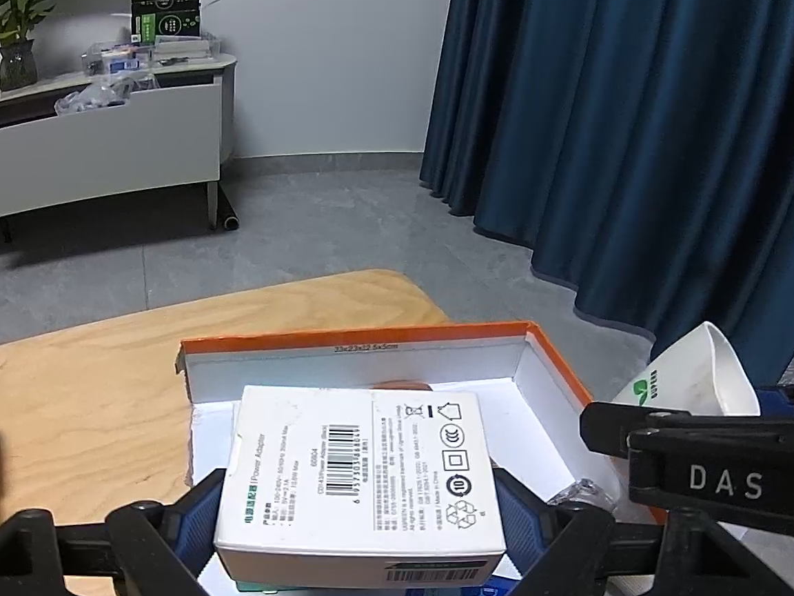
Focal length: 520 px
The z-distance from the camera to the orange tray is 30.9 cm.
The span of the white adapter box from edge to edge is 7.2 cm.
The white adapter box at x=363, y=477 and the orange tray at x=556, y=360 sit about 21.6 cm from each other.
